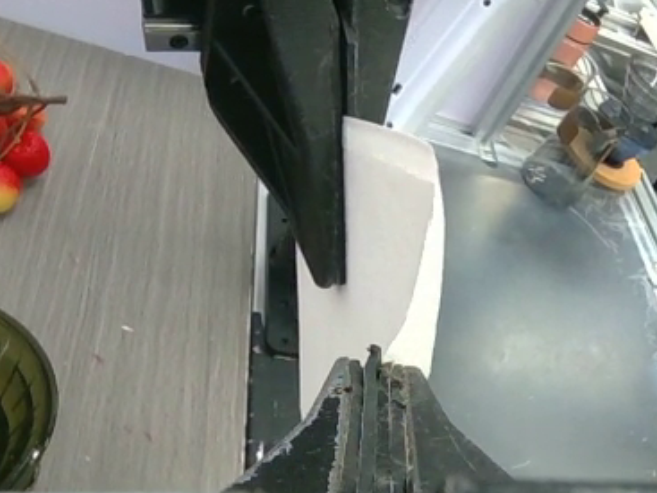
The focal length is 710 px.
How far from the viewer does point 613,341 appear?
2.466ft

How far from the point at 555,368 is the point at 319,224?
56.1 cm

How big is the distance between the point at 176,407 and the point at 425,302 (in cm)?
40.6

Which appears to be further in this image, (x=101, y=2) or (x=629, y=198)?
(x=629, y=198)

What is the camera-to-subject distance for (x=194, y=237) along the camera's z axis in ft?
2.11

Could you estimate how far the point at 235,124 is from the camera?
0.739 ft

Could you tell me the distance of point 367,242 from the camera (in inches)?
7.32

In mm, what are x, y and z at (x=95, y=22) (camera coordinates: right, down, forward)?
(-245, -236, 781)

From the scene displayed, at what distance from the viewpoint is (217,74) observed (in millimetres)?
223

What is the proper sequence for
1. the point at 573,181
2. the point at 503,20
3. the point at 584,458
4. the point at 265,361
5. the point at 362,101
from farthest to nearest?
the point at 573,181 > the point at 584,458 > the point at 265,361 > the point at 503,20 > the point at 362,101

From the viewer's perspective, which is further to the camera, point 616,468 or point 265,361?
point 616,468

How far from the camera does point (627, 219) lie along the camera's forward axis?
92.8cm

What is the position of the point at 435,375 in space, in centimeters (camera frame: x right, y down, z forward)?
(9.8, 11.8, 63.2)

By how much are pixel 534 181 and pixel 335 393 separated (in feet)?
2.72

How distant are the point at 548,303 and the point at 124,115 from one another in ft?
1.58

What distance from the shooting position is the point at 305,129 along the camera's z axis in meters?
0.19

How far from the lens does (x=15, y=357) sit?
296mm

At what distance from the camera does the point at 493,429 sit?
2.010 ft

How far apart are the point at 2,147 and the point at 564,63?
0.67 metres

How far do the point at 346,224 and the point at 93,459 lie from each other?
0.36 m

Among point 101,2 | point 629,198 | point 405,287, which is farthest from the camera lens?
point 629,198

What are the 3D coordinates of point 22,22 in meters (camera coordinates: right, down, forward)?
(-0.314, -0.230, 0.766)

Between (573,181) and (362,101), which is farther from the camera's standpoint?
(573,181)
